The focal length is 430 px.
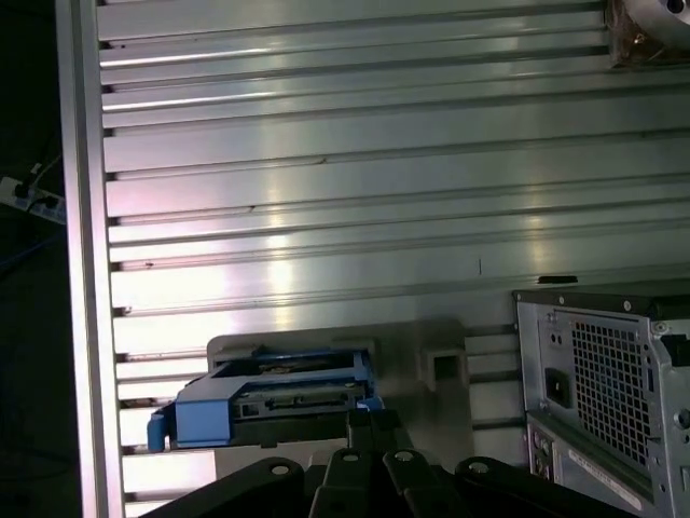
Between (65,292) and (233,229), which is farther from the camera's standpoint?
(65,292)

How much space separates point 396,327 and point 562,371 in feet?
0.43

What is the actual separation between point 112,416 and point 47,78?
50.49 inches

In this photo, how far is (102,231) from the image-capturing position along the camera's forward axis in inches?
14.74

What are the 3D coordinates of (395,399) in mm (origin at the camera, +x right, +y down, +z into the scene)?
(44, 114, 360)

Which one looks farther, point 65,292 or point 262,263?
point 65,292

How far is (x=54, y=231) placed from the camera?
120.8 cm

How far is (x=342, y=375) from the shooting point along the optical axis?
0.25 metres

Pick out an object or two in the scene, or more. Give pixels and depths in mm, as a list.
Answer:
- disk (270, 405): 214 mm

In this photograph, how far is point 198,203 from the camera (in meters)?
0.38

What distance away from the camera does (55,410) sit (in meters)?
1.19

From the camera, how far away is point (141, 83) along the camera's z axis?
0.38m

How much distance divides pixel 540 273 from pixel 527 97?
0.511 feet

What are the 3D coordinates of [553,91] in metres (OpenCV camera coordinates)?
(0.187, -0.153, 0.376)

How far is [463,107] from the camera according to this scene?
1.235ft

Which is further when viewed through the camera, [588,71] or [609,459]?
[588,71]

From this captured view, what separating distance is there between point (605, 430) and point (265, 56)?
15.30 inches

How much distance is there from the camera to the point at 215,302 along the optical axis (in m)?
0.37
